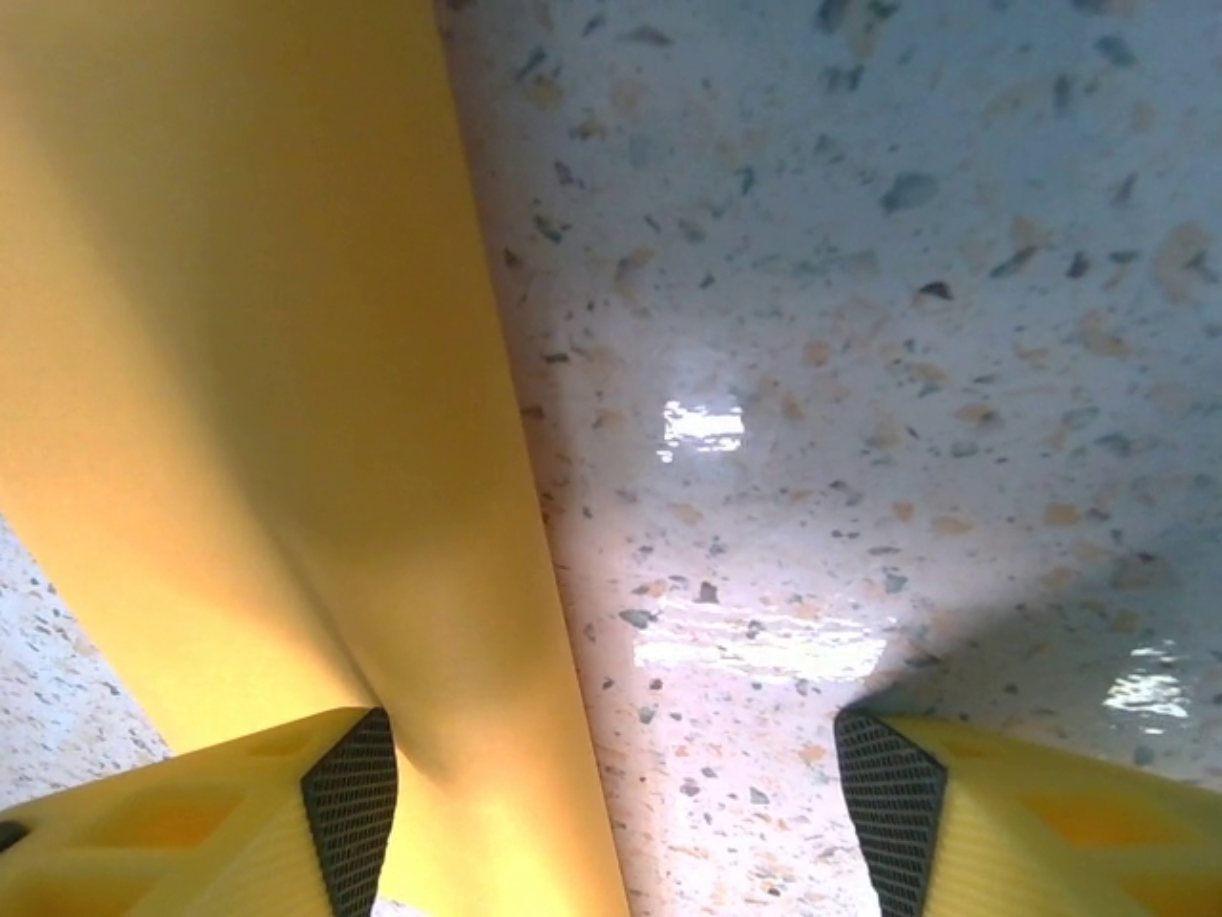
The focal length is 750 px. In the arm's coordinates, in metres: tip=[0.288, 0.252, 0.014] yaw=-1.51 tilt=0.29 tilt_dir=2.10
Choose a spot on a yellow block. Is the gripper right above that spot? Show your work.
Yellow block: at (264, 472)
Where the gripper would land: (637, 702)
Offset right in the picture ≈ -0.040 m
Offset up in the picture ≈ 0.034 m
Picture right, in the arm's axes = (cos(yaw), sin(yaw)) = (cos(-1.51), sin(-1.51)) = (0.061, -0.998)
Picture up, in the arm's axes = (-sin(yaw), cos(yaw)) = (0.998, 0.061)
Move = offset right × picture right + offset up × picture up = -0.040 × (0.061, -0.998) + 0.034 × (0.998, 0.061) = (0.031, 0.042) m
Target = tip + move = (0.288, 0.252) + (0.031, 0.042) = (0.319, 0.294) m
Length of the move = √(0.031² + 0.042²) = 0.052 m
Lined up (within 0.02 m)? 0.052 ≥ 0.02, so no
